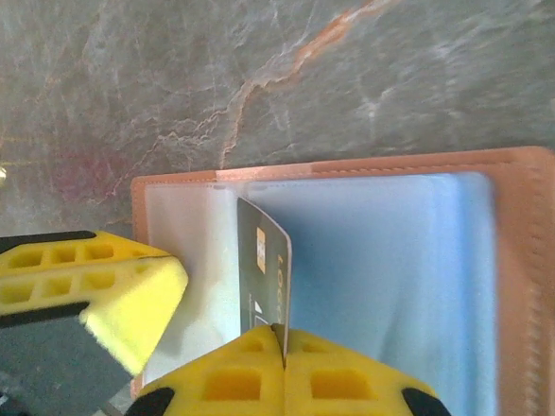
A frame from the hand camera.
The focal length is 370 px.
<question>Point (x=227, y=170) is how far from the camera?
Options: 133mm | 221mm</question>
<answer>133mm</answer>
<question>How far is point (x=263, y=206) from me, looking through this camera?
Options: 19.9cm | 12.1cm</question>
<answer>12.1cm</answer>
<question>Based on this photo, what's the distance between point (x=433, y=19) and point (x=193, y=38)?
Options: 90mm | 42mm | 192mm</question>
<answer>90mm</answer>
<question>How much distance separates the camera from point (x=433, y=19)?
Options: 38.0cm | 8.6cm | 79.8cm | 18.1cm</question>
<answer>8.6cm</answer>
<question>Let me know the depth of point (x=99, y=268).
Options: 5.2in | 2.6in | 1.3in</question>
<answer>5.2in</answer>
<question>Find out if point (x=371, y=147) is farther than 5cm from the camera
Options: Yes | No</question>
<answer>Yes</answer>
